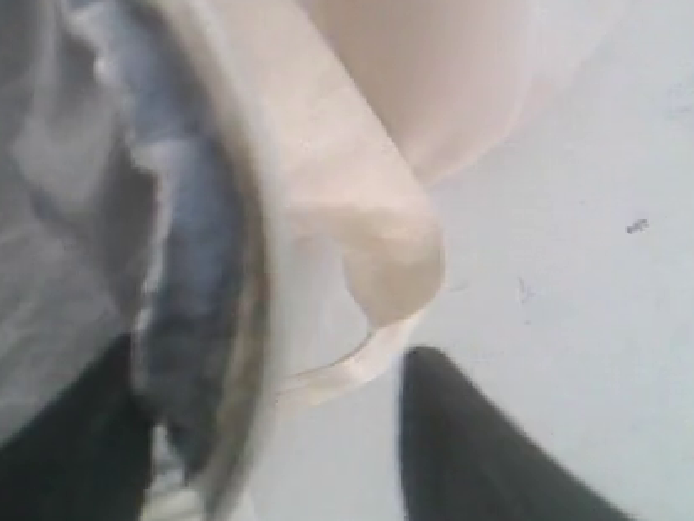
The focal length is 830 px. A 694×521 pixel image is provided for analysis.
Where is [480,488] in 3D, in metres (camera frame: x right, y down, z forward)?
(0.013, 0.022, 0.086)

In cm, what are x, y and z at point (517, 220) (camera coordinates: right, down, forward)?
(5.7, -1.4, 28.2)

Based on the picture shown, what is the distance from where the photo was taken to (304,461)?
0.278 m

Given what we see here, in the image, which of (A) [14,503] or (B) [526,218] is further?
(B) [526,218]

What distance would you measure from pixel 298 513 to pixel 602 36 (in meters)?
0.189

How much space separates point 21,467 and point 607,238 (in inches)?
9.06

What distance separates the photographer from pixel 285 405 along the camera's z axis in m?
0.281

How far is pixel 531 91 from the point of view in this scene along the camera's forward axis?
287mm

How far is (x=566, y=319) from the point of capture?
0.904ft

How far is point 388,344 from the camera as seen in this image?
0.279 meters

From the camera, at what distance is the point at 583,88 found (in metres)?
0.286

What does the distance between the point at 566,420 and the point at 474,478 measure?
0.193 metres

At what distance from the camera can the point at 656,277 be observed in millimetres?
274

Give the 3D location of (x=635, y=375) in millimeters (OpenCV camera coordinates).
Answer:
(89, 35, 271)

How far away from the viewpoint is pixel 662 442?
10.52 inches

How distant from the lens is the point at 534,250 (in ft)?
0.918

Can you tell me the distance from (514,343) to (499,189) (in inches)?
2.00

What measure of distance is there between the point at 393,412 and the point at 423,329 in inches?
1.12

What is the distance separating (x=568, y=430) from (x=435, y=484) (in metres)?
0.181
